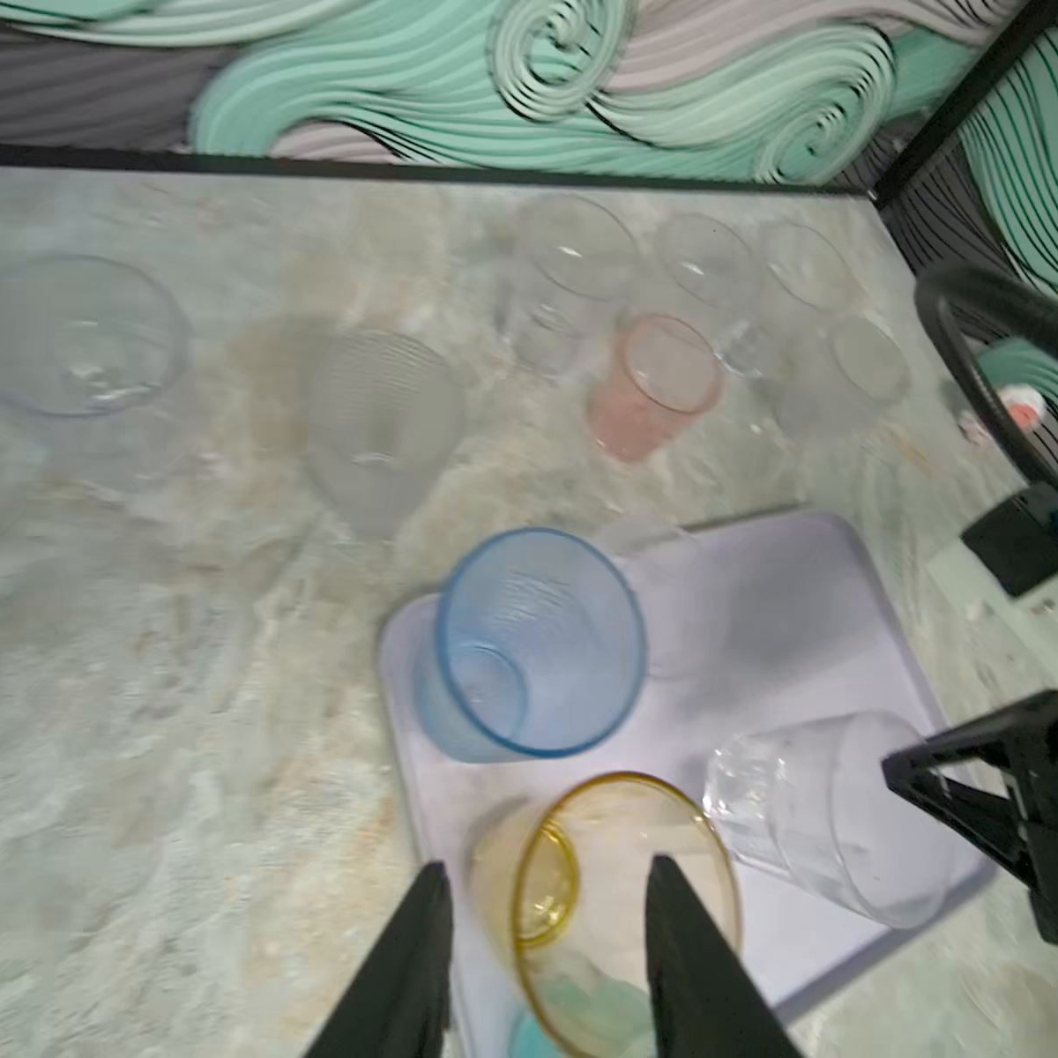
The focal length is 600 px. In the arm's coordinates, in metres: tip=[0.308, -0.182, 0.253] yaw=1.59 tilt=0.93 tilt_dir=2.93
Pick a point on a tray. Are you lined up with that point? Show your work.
Tray: at (812, 659)
Spot straight below the gripper: (406, 853)
Gap right in the image ≈ 0.278 m
Gap up in the image ≈ 0.113 m
Image right, in the arm's axes = (cos(yaw), sin(yaw)) = (cos(1.59), sin(1.59)) = (-0.019, 1.000)
Image up, in the arm's axes = (-sin(yaw), cos(yaw)) = (-1.000, -0.019)
Move = gap right × image right + gap up × image up = 0.278 × (-0.019, 1.000) + 0.113 × (-1.000, -0.019) = (-0.118, 0.276) m
New position = tip + move = (0.308, -0.182) + (-0.118, 0.276) = (0.190, 0.094) m
Distance to move = √((-0.118)² + 0.276²) = 0.300 m
Lined up (within 0.02 m)? 0.300 ≥ 0.02, so no
